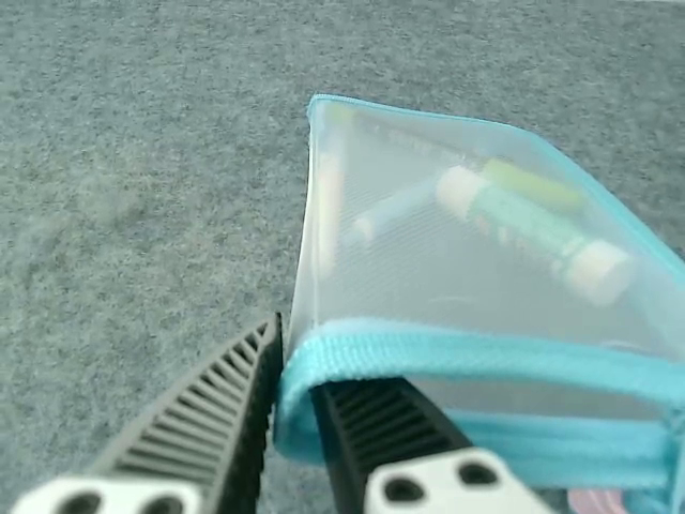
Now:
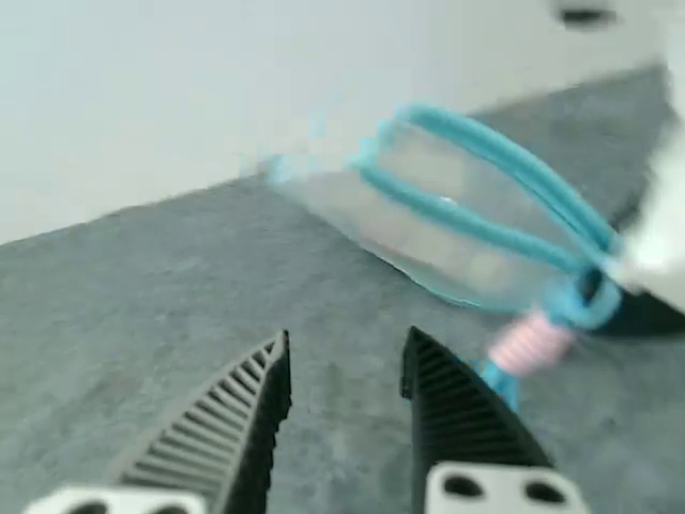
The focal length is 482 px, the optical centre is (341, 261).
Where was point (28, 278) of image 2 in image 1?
[57, 61]
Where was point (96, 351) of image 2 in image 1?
[122, 181]
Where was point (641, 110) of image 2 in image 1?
out of view
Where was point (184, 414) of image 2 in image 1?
on the gripper
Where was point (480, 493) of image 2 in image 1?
on the gripper
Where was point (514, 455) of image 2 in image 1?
on the gripper
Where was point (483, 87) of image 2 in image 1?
out of view
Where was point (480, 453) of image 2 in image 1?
on the gripper
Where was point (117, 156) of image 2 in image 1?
out of view
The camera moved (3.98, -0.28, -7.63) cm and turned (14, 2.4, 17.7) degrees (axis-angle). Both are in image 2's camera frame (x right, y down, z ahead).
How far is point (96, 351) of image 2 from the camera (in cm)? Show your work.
Match in image 1: (122, 181)
Lens distortion: small
With the camera's turn undone = (122, 181) rotated by (-14, -2.4, -17.7) degrees = (100, 373)
Parallax in y = 373 - 351 = 22 px
Pixels from centre = 373 - 261 = 112 px
Depth = (focal length * move down - pixels from centre * move ahead) / parallax = (482 * (-0.28) - 112 * (-7.63)) / 22 = (-134.96 - (-854.56)) / 22 = 719.6 / 22 = 32.7 cm
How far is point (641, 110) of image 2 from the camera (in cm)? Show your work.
Match in image 1: out of view, so can't triangulate
Depth ≈ 39.1 cm
